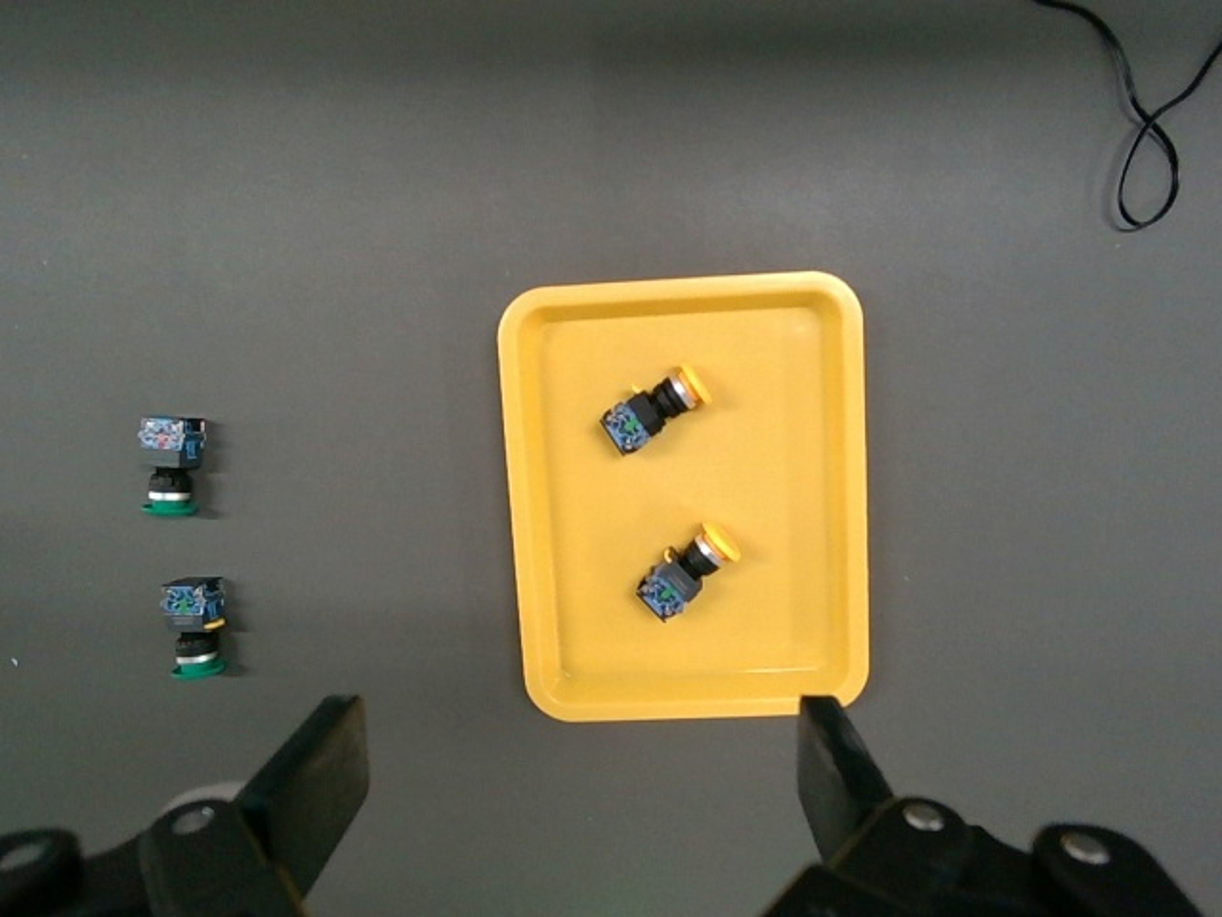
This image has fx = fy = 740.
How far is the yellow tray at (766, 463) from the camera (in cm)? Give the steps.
True size ≈ 33.3 cm
Edges: (677, 279), (700, 716)
Size in the image = sqrt((700 - 677)^2 + (716 - 279)^2) = 438 px
Depth = focal length * true size / size in the image = 740 * 33.3 / 438 = 56.3 cm
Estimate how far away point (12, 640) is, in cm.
63.3
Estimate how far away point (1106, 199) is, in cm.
54.0
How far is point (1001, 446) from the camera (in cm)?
56.6
